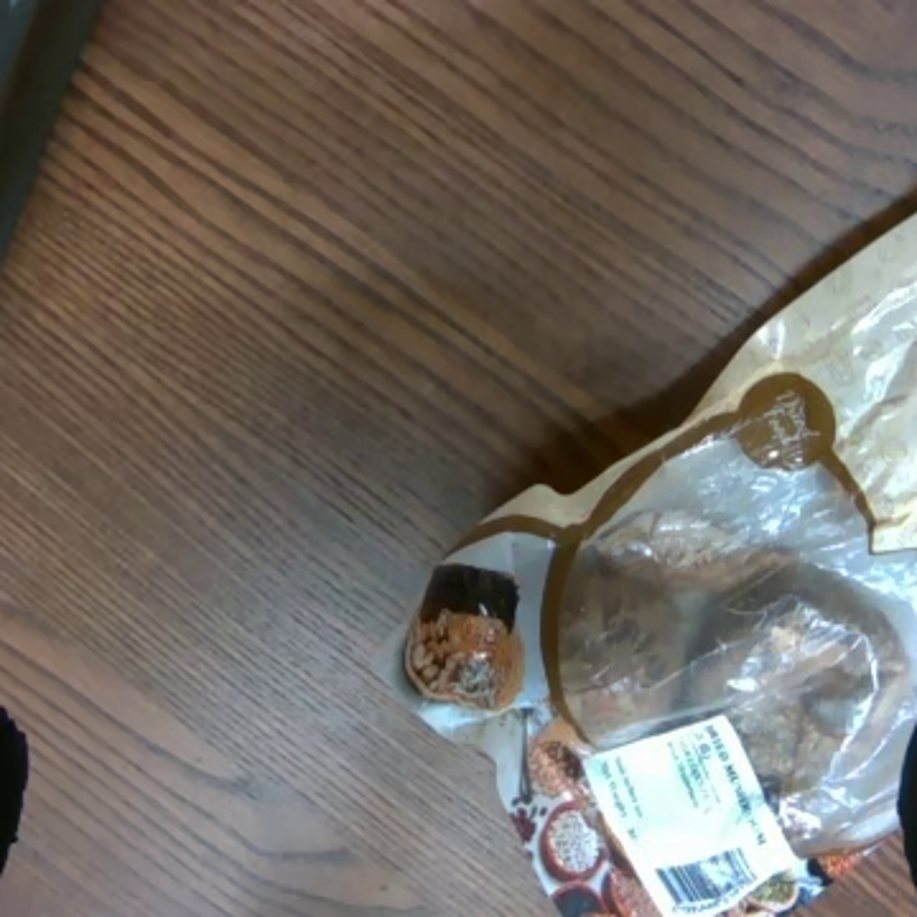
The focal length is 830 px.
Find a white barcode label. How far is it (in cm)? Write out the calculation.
Pixel: (691, 818)
Edge pixels: (624, 850), (756, 785)
Span in pixels = sqrt((756 - 624)^2 + (850 - 785)^2) = 147 px
True span: about 3.8 cm
Distance from the camera = focal length * true span / span in pixels = 830 * 3.8 / 147 = 21.5 cm
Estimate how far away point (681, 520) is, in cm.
20.1
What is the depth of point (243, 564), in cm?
25.2
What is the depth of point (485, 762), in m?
0.250
